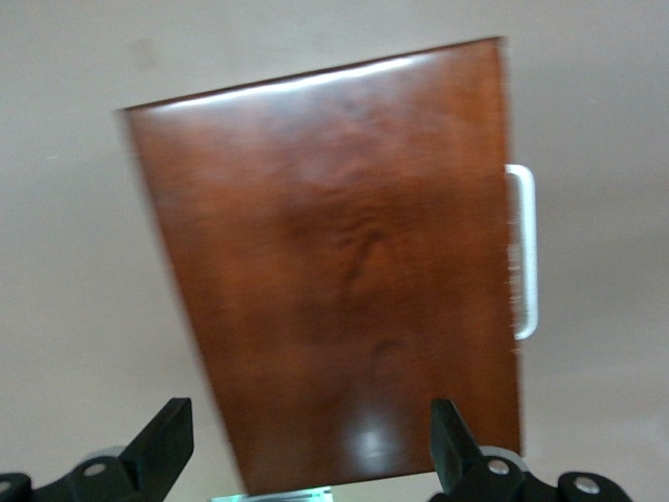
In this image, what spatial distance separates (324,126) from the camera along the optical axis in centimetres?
27.1

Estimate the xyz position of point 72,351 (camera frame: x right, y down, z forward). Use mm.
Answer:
(-370, 134, 560)

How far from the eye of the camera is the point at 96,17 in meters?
0.436

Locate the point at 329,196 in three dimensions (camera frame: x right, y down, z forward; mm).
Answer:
(-6, -42, 285)

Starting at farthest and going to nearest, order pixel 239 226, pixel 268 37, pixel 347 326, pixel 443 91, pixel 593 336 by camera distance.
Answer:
pixel 593 336 > pixel 268 37 > pixel 347 326 > pixel 239 226 > pixel 443 91

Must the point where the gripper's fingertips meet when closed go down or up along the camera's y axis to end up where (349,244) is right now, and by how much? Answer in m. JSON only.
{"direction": "up", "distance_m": 0.070}

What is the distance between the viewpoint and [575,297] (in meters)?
0.535

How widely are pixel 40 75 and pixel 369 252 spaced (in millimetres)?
440

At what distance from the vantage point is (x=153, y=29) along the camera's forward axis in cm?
43.9

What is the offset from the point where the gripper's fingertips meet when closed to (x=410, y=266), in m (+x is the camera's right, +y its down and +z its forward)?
(0.064, -0.054, 0.136)

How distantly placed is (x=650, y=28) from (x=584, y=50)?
0.068 meters

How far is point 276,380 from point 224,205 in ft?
0.484

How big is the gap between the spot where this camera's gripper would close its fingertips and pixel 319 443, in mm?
213

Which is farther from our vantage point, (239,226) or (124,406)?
(124,406)

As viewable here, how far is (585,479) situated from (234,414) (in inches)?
11.76

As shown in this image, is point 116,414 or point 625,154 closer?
point 625,154

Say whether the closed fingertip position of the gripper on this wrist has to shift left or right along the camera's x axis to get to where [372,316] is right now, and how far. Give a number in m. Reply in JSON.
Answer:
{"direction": "right", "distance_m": 0.037}

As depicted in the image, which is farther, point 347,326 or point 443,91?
point 347,326

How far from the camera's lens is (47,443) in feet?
1.994

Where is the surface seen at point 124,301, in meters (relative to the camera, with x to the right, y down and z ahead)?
(-0.284, 0.062, 0.537)

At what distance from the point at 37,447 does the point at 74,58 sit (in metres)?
0.559

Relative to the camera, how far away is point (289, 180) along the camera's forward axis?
281mm

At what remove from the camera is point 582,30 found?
1.429 feet

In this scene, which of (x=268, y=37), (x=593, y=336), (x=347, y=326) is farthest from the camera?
(x=593, y=336)

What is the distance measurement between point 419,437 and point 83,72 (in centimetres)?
52.1

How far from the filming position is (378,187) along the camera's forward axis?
0.283 metres

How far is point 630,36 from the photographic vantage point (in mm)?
437
